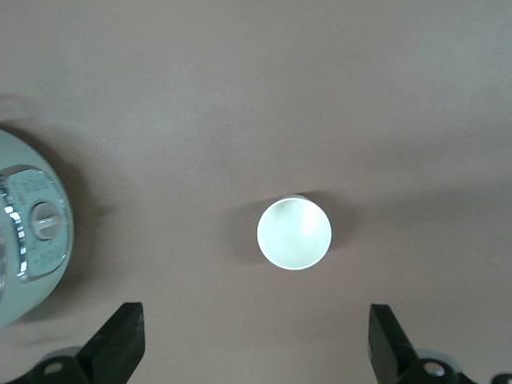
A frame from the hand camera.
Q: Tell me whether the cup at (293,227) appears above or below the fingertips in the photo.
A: Above.
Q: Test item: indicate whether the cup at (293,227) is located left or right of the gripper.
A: Right.
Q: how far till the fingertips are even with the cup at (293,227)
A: 12.2 inches.
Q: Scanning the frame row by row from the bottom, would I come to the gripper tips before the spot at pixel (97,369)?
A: No.
